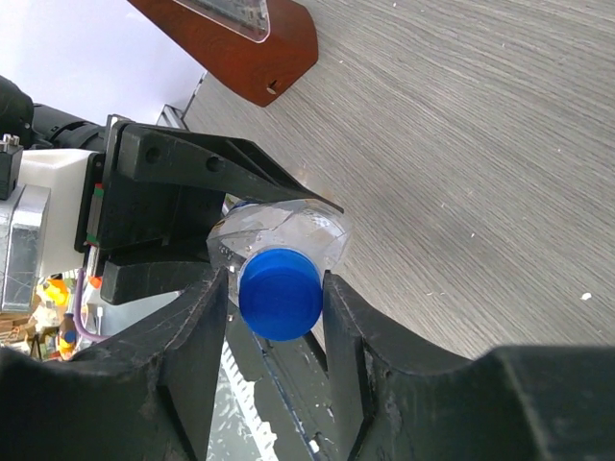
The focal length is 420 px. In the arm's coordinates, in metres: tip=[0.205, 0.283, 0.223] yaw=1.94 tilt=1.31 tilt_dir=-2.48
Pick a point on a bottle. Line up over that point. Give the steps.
Bottle: at (288, 252)
Going straight down, the gripper lands at: (500, 316)
Offset right in the picture ≈ 0.005 m, ignoring height (the point only appears left of the landing spot because of the viewpoint)
Offset up in the picture ≈ 0.009 m
Picture right, in the arm's axes = (cos(yaw), sin(yaw)) = (cos(1.94), sin(1.94)) = (-0.361, 0.933)
Picture up, in the arm's axes = (-sin(yaw), cos(yaw)) = (-0.933, -0.361)
Move = offset right × picture right + offset up × picture up = 0.005 × (-0.361, 0.933) + 0.009 × (-0.933, -0.361) = (-0.010, 0.001) m
New position = tip + move = (0.205, 0.283) + (-0.010, 0.001) = (0.195, 0.284) m
Distance to move = √((-0.010)² + 0.001²) = 0.010 m
Lined up already (within 0.02 m)? 0.010 < 0.02, so yes
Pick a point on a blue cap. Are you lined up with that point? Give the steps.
Blue cap: at (280, 283)
Going straight down, the gripper lands at: (500, 316)
Offset right in the picture ≈ 0.006 m, ignoring height (the point only appears left of the landing spot because of the viewpoint)
Offset up in the picture ≈ -0.003 m
Picture right, in the arm's axes = (cos(yaw), sin(yaw)) = (cos(1.94), sin(1.94)) = (-0.361, 0.933)
Picture up, in the arm's axes = (-sin(yaw), cos(yaw)) = (-0.933, -0.361)
Move = offset right × picture right + offset up × picture up = 0.006 × (-0.361, 0.933) + (-0.003) × (-0.933, -0.361) = (0.001, 0.007) m
New position = tip + move = (0.205, 0.283) + (0.001, 0.007) = (0.206, 0.290) m
Distance to move = √(0.001² + 0.007²) = 0.007 m
Lined up (within 0.02 m)? 0.007 < 0.02, so yes
